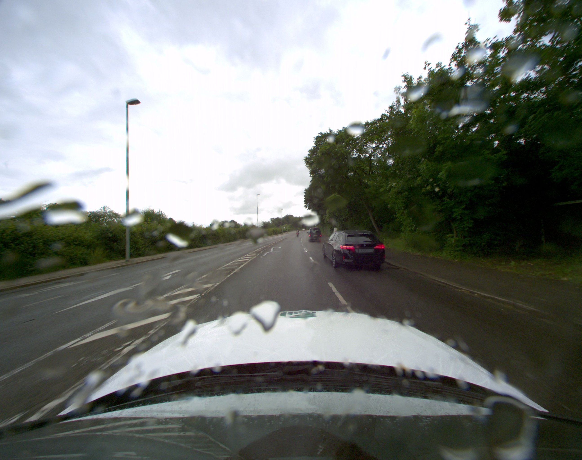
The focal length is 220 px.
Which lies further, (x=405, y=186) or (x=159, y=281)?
(x=405, y=186)

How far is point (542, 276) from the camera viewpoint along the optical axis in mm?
5545

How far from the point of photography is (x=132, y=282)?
7.28 m

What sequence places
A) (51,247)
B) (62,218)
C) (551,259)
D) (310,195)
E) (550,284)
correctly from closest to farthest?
(550,284) < (551,259) < (51,247) < (62,218) < (310,195)

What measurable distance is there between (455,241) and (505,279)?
4066mm

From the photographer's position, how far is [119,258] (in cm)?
1477

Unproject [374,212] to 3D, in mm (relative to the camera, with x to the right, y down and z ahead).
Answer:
(6926, -1392, 18997)

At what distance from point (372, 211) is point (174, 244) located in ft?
60.4

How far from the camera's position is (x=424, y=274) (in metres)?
7.07

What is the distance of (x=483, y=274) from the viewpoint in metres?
6.21

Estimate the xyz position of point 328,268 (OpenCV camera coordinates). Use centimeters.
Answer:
(121, 142, 787)

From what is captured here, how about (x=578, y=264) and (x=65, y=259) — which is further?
(x=65, y=259)

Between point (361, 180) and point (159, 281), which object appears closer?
point (159, 281)

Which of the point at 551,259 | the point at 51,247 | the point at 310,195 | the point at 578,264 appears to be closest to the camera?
the point at 578,264

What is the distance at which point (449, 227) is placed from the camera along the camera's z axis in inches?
448

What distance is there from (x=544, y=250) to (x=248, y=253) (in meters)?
14.9

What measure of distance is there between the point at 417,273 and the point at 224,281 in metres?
6.33

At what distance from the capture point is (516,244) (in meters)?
9.56

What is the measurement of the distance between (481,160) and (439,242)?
4278mm

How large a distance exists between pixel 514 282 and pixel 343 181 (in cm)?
1361

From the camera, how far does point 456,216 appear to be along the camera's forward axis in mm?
9465

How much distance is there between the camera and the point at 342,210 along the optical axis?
955 inches

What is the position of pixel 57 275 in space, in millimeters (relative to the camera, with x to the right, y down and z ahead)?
(-10182, 1982, 9346)
